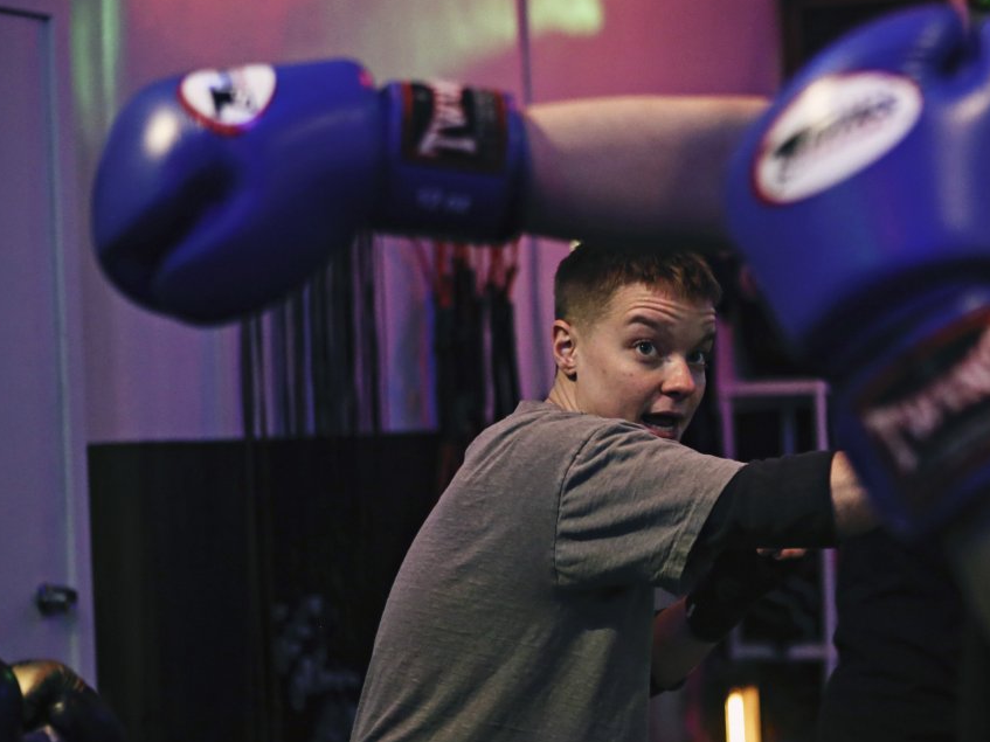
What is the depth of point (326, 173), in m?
1.084
